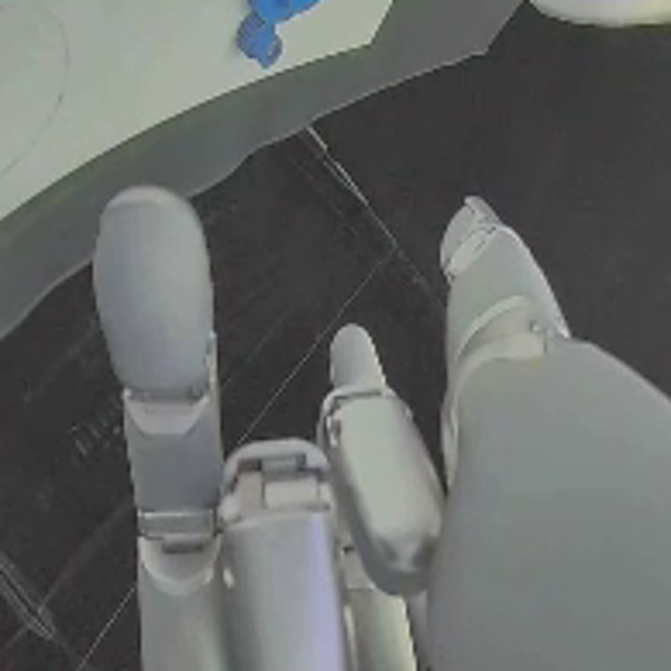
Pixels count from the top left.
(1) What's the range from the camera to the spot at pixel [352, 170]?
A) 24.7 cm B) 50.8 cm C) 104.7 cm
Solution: C)
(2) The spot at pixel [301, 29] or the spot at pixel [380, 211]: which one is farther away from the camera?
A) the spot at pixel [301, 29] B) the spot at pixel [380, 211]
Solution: B)
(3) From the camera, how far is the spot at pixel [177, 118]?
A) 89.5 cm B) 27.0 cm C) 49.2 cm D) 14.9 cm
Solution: B)
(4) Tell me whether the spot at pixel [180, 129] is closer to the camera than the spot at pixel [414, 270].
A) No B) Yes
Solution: B)
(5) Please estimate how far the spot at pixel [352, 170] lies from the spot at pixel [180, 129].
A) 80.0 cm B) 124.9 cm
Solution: A)
